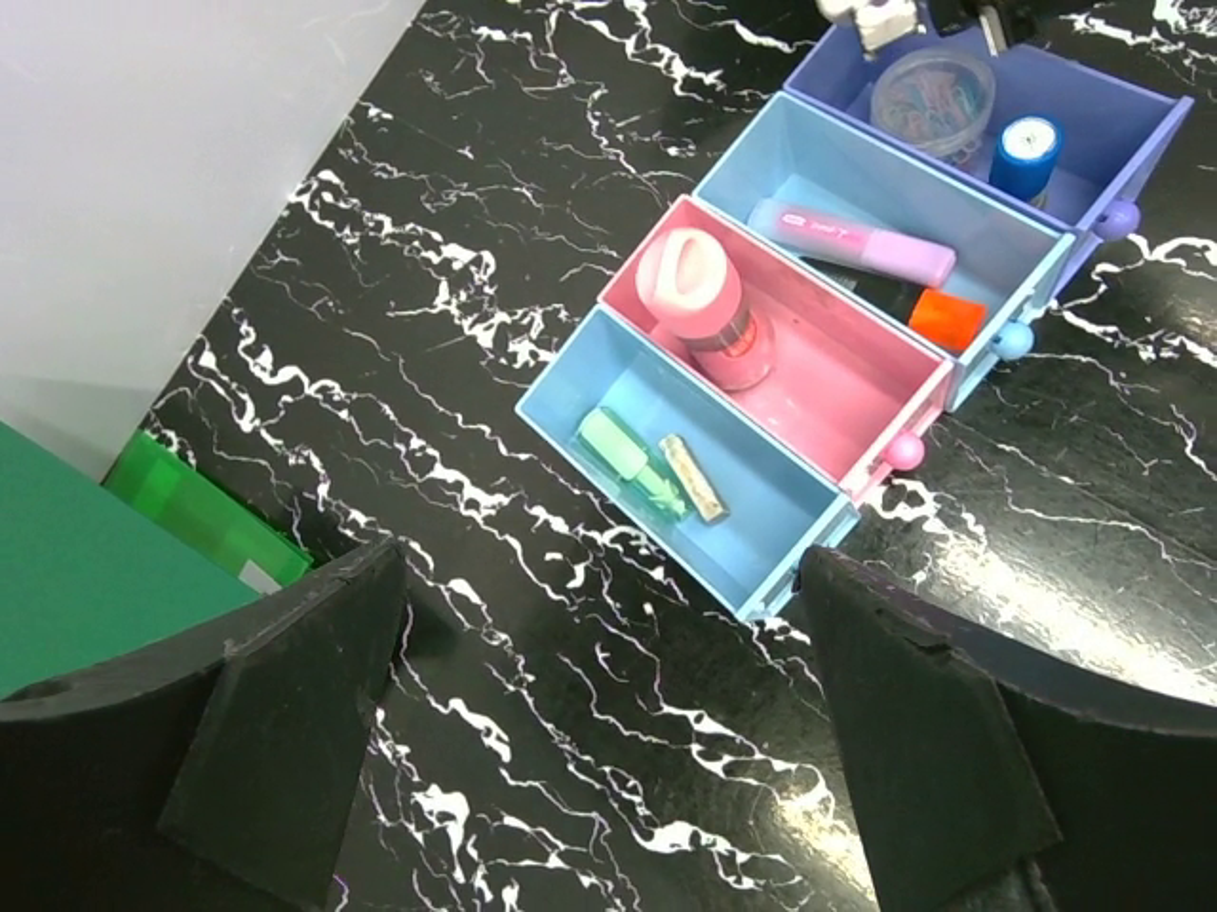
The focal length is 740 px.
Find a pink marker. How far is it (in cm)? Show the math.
Location: (822, 236)
Opposite edges: (749, 216), (951, 270)
Size in pixels = √((951 - 749)² + (270 - 216)²) = 209 px
Actual size ≈ 12.1 cm
Depth = focal length × actual size / size in pixels = 740 × 12.1 / 209 = 42.8 cm
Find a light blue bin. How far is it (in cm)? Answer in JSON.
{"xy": [788, 508], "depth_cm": 40.6}
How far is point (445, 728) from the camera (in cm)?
45.5
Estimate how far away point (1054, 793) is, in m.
0.07
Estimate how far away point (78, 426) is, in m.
0.57
